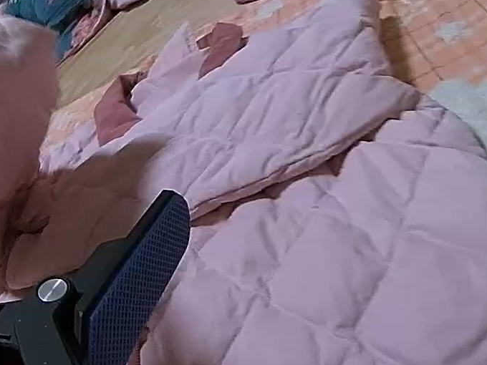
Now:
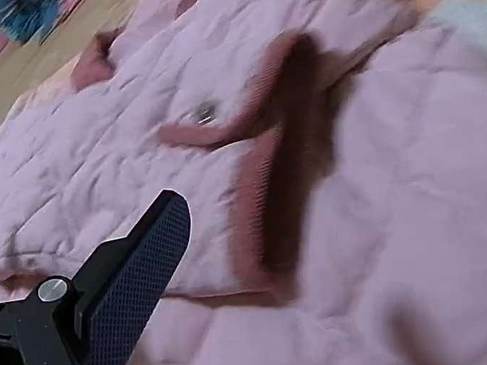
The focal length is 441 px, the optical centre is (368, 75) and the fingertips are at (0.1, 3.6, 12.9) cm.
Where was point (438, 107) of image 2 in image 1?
[433, 175]
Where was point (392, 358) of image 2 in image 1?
[391, 360]
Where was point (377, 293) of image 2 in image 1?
[379, 311]
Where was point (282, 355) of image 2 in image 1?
[299, 359]
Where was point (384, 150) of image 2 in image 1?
[389, 206]
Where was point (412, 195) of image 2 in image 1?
[410, 240]
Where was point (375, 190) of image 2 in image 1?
[381, 235]
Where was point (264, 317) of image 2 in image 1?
[285, 329]
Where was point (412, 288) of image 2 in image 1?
[406, 307]
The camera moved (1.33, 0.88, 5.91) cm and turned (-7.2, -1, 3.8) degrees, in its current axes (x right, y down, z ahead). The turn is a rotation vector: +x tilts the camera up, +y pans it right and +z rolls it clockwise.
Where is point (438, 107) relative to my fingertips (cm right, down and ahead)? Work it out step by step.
Match in image 1: (433, 175)
Lens distortion: small
With the camera's turn undone = (433, 175) rotated by (7.2, 1, -3.8) degrees = (444, 114)
Disparity in y = 114 - 107 = 7 px, too small to triangulate
Depth ≈ 20.7 cm
Right of the camera = (x - centre x) × depth / focal length = (438 - 368) × 20.7 / 441 = 3.3 cm
Down from the camera = (y - centre y) × depth / focal length = (107 - 75) × 20.7 / 441 = 1.5 cm
Offset = (right, down, depth) - fingertips = (3.3, 1.5, 20.7) - (0.1, 3.6, 12.9) = (3.2, -2.1, 7.8) cm
Between the fingers? no
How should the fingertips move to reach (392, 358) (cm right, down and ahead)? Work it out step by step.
Match in image 1: (391, 360)
Lens distortion: too large to triangulate
Depth ≈ 13.9 cm
Right of the camera ≈ 0.9 cm
Down from the camera ≈ 10.5 cm
Offset = (right, down, depth) - fingertips = (0.9, 10.5, 13.9) - (0.1, 3.6, 12.9) = (0.8, 6.9, 1.0) cm
Between the fingers? no
